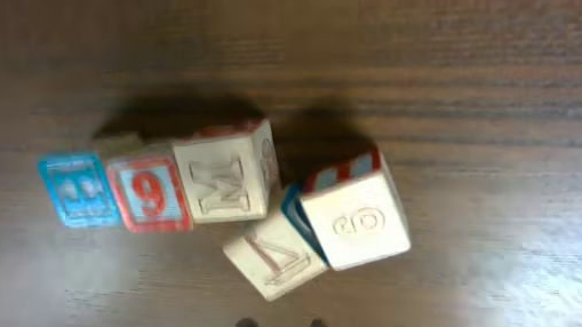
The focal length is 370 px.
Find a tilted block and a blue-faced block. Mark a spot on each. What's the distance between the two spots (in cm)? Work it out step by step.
Tilted block: at (274, 258), depth ~ 14.1 cm
Blue-faced block: at (77, 190), depth ~ 14.6 cm
Gap in the image plane ~ 8.3 cm
Depth gap = 14.6 - 14.1 = 0.5 cm
Distance = sqrt(gap in the image plane**2 + depth gap**2) = sqrt(8.3**2 + 0.5**2) = 8.3 cm
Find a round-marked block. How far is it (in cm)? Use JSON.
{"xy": [356, 220], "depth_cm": 12.7}
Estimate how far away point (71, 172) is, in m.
0.143
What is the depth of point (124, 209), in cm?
14.6
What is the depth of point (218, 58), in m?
0.145
